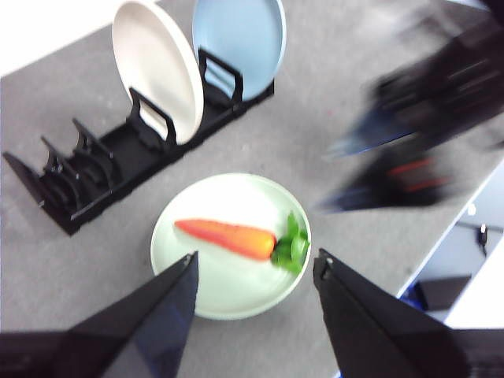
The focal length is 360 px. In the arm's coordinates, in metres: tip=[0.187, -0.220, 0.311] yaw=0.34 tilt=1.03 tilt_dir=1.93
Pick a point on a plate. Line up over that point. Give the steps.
Plate: at (221, 283)
Going straight down, the gripper lands: below the picture
Error right in the picture ≈ -0.056 m
Error up in the picture ≈ 0.123 m
Picture right, in the arm's axes = (cos(yaw), sin(yaw)) = (cos(0.34), sin(0.34)) = (0.943, 0.333)
Picture up, in the arm's axes = (-sin(yaw), cos(yaw)) = (-0.333, 0.943)
Move = error right × picture right + error up × picture up = -0.056 × (0.943, 0.333) + 0.123 × (-0.333, 0.943) = (-0.094, 0.097) m
New position = tip + move = (0.187, -0.220) + (-0.094, 0.097) = (0.093, -0.123) m
Distance to move = √((-0.094)² + 0.097²) = 0.135 m
Lined up already (within 0.02 m)? 0.135 ≥ 0.02, so no
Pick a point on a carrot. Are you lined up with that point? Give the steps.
Carrot: at (228, 236)
Going straight down, the gripper lands: below the picture
Error right in the picture ≈ -0.046 m
Error up in the picture ≈ 0.172 m
Picture right, in the arm's axes = (cos(yaw), sin(yaw)) = (cos(0.34), sin(0.34)) = (0.943, 0.333)
Picture up, in the arm's axes = (-sin(yaw), cos(yaw)) = (-0.333, 0.943)
Move = error right × picture right + error up × picture up = -0.046 × (0.943, 0.333) + 0.172 × (-0.333, 0.943) = (-0.101, 0.147) m
New position = tip + move = (0.187, -0.220) + (-0.101, 0.147) = (0.086, -0.073) m
Distance to move = √((-0.101)² + 0.147²) = 0.178 m
Lined up (within 0.02 m)? 0.178 ≥ 0.02, so no
